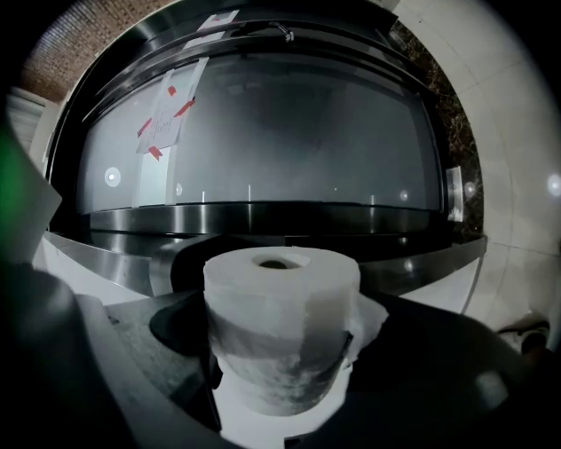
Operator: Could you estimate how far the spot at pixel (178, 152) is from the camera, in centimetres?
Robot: 35.4 cm
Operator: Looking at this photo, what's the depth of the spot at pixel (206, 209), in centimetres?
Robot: 35.9 cm
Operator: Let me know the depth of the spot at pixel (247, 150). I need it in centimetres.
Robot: 35.9 cm
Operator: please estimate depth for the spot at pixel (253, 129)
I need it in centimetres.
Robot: 35.4 cm
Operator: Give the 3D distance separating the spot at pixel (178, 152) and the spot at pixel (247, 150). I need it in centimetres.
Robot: 24.5 cm
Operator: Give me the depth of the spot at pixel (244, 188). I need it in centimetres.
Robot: 36.8 cm
